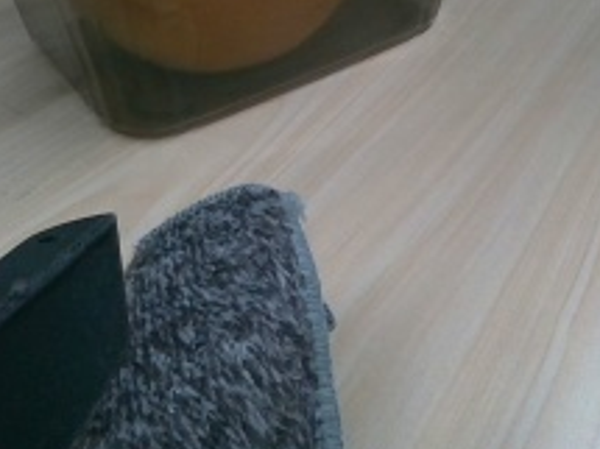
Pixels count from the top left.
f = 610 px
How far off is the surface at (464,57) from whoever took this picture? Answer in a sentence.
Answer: From where the picture was taken, the surface at (464,57) is about 31.4 cm away.
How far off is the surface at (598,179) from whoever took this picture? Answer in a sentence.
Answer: From where the picture was taken, the surface at (598,179) is about 25.2 cm away.
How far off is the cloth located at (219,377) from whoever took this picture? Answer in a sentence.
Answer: From where the picture was taken, the cloth located at (219,377) is about 13.2 cm away.
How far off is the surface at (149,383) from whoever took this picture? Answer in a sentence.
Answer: From where the picture was taken, the surface at (149,383) is about 13.2 cm away.
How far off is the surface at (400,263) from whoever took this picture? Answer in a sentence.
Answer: From where the picture was taken, the surface at (400,263) is about 22.3 cm away.
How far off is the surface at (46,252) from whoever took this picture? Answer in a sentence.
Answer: From where the picture was taken, the surface at (46,252) is about 7.9 cm away.
